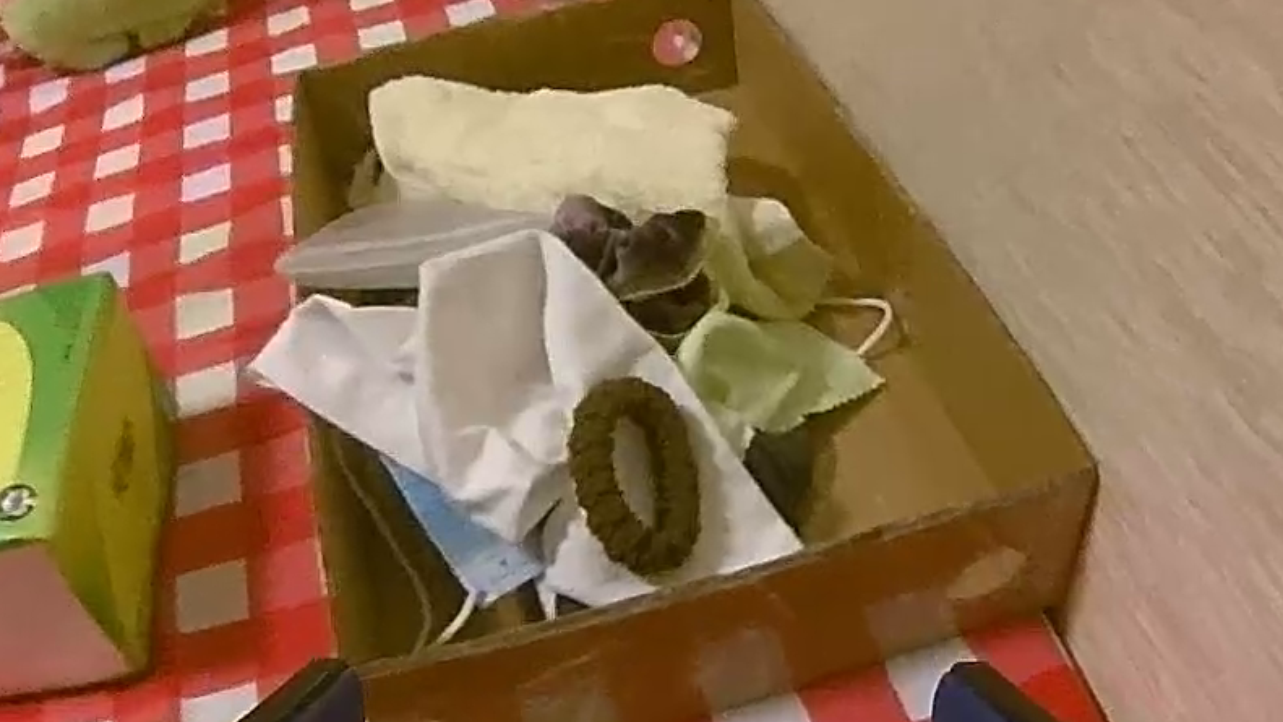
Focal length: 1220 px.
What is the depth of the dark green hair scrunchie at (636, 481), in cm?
36.2
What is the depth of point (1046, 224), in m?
0.319
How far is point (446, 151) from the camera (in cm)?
46.3
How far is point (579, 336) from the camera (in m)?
0.363
